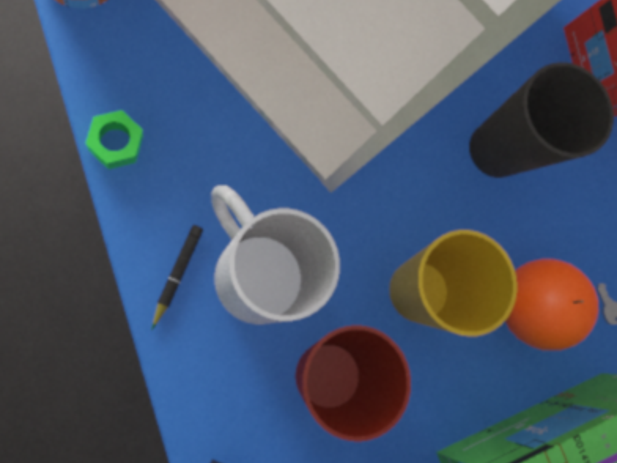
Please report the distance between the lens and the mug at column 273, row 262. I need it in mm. 527mm
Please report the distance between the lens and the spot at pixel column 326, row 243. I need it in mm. 436mm
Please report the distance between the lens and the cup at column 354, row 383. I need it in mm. 527mm
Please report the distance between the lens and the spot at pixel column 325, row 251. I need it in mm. 446mm
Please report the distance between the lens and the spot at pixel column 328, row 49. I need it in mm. 404mm
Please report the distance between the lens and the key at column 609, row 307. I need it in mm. 589mm
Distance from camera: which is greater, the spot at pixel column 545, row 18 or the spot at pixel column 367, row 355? The spot at pixel column 545, row 18
